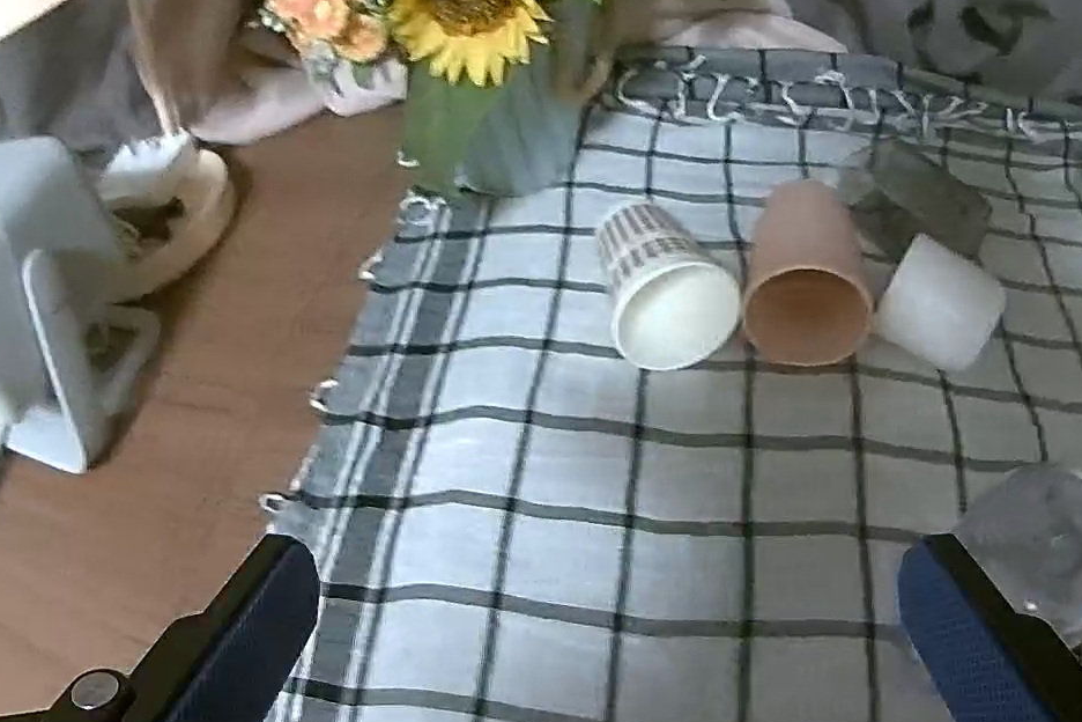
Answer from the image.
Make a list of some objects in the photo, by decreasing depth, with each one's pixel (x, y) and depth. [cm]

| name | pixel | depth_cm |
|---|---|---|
| brown paper cup | [808, 302] | 41.6 |
| white cup | [674, 306] | 39.1 |
| white cup | [939, 304] | 36.8 |

